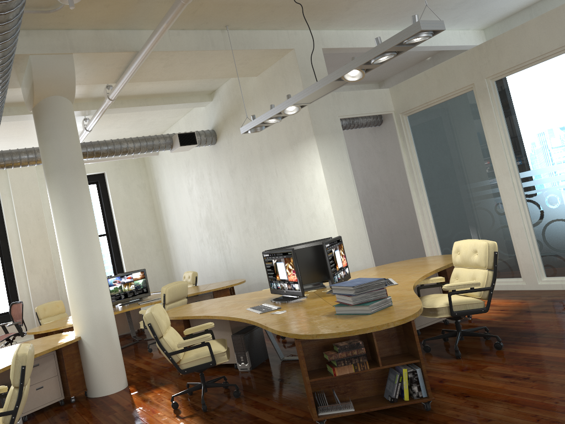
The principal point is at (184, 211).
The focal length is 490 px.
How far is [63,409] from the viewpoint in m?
5.63

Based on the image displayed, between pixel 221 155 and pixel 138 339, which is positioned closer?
pixel 138 339

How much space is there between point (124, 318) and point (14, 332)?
3.32 metres

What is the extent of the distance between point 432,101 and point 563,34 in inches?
73.7

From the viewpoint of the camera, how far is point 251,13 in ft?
21.8

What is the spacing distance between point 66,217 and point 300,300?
292 centimetres

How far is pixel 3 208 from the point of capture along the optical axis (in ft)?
39.3

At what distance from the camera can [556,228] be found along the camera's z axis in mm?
6296

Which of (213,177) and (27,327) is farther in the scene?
(27,327)

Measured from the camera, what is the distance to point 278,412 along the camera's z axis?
4162 millimetres

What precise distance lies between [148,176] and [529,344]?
10232mm

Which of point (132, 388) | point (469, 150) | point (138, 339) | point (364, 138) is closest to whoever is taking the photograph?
point (132, 388)

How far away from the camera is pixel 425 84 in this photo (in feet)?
24.8

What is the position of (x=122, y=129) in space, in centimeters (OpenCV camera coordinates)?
(-141, -188, 1114)

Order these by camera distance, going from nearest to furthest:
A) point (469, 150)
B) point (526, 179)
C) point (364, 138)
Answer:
point (526, 179)
point (469, 150)
point (364, 138)

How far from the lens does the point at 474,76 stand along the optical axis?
22.5 ft

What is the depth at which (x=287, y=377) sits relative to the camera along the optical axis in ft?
16.6

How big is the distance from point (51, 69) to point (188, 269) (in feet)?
23.7

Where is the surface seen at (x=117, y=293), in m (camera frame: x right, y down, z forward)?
(-1.20, 1.47, 8.77)

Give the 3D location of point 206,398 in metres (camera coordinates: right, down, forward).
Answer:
(0.22, 1.88, 4.94)

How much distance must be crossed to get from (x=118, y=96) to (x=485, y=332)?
666cm

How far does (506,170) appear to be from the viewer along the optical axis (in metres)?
6.66

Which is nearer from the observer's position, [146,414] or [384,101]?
[146,414]
